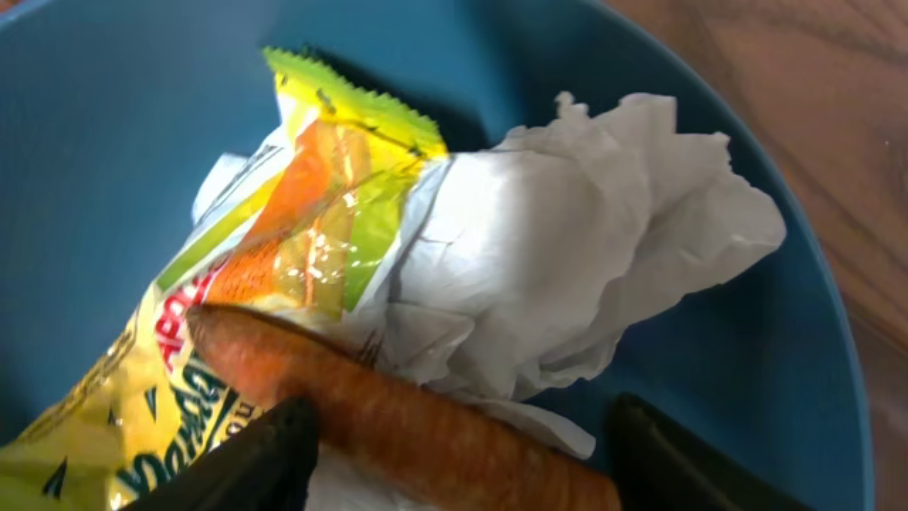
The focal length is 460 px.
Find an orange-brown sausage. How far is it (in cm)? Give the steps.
Position in the image: (464, 463)
Opposite edges: (374, 472), (415, 386)
Size in the image = √((415 - 374)² + (472 - 386)²) = 95 px
True size ≈ 1.8 cm
Distance = focal length × true size / size in the image = 460 × 1.8 / 95 = 8.7 cm
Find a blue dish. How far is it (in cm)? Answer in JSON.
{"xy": [136, 94], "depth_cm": 9.9}
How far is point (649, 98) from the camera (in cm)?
8.8
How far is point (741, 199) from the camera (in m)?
0.087
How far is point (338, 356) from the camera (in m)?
0.094
